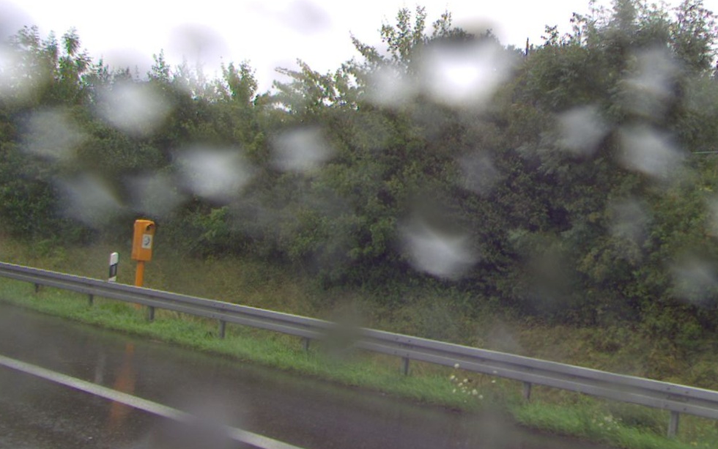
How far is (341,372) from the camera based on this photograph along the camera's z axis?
34.7 feet

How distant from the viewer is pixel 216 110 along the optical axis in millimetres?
21677

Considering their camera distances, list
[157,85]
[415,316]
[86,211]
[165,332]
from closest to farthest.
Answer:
[165,332] < [415,316] < [157,85] < [86,211]

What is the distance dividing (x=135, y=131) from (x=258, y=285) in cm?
800

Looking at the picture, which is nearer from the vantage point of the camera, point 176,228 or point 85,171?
point 176,228

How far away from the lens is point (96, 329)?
14290 millimetres

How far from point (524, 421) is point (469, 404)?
839mm

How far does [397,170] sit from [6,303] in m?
8.72

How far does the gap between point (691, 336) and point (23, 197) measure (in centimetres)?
2171

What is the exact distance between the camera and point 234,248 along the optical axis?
65.1 feet

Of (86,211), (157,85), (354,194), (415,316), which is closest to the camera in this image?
(415,316)

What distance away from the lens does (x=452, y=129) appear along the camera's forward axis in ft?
51.0

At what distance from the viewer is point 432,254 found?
50.6ft

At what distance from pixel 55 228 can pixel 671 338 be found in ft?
66.8

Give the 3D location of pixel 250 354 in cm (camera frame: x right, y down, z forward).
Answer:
(-169, 201, 1177)

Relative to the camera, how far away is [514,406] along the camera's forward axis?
889 cm

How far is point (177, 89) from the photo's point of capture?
2075cm

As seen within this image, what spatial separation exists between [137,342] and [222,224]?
19.8 feet

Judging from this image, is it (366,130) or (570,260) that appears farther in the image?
(366,130)

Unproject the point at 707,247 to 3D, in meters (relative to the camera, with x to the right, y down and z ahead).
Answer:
(5.61, 0.33, 11.02)

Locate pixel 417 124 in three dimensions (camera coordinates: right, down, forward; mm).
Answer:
(1331, -2125, 16315)

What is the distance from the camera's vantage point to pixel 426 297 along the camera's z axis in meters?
15.1
